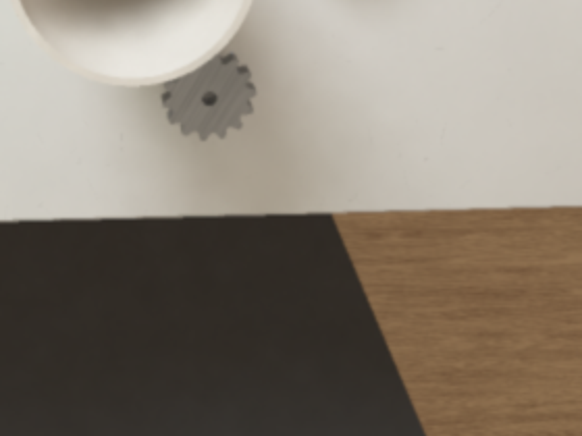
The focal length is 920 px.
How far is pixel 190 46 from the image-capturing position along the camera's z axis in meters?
0.334

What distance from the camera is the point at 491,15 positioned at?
452mm

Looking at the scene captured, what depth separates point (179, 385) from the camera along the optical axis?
874 millimetres

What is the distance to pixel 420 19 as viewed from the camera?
446 mm

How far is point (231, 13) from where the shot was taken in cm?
32.4

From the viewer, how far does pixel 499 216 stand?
1.366 m
